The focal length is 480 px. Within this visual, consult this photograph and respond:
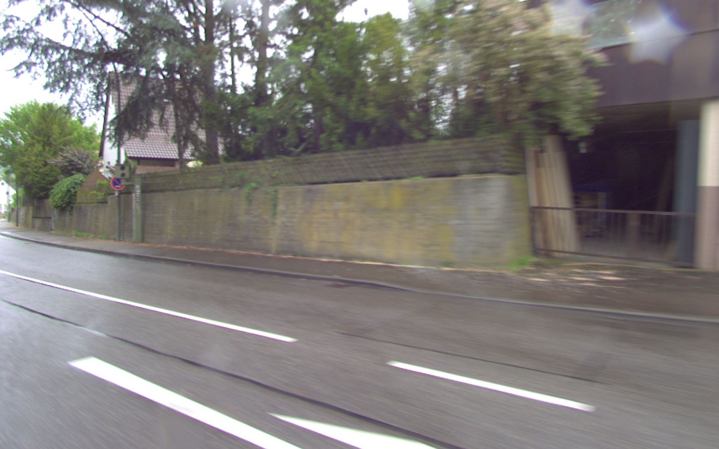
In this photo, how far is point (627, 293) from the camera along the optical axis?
781 cm

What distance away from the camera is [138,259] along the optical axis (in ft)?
48.0

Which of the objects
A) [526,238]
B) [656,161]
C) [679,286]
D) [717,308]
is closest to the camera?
[679,286]

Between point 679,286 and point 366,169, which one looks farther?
point 366,169

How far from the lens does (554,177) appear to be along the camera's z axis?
11409mm

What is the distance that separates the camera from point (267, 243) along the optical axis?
14153 mm

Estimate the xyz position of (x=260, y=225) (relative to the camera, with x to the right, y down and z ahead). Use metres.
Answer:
(-3.01, 0.04, 14.32)

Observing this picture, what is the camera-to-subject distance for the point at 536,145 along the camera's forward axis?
10457 millimetres

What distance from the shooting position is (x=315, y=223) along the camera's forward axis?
12989 mm

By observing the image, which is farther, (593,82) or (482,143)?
(482,143)

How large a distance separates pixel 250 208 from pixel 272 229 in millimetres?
1235

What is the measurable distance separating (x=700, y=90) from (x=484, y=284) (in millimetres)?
5277

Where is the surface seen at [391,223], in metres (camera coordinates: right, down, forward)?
(0.77, -0.03, 11.58)

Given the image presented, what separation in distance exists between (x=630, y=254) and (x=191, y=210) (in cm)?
1328

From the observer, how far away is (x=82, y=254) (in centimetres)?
1613

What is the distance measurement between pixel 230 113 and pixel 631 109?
1133 centimetres

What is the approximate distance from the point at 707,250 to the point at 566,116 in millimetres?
3585

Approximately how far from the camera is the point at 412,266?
1114 centimetres

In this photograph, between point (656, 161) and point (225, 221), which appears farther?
point (656, 161)

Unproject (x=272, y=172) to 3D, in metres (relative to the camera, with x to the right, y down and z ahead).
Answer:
(-2.59, -1.50, 14.07)

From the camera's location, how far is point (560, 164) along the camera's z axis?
1158 cm

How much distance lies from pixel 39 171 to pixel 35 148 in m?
2.01

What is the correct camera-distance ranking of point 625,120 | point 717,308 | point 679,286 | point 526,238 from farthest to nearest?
point 625,120, point 526,238, point 717,308, point 679,286
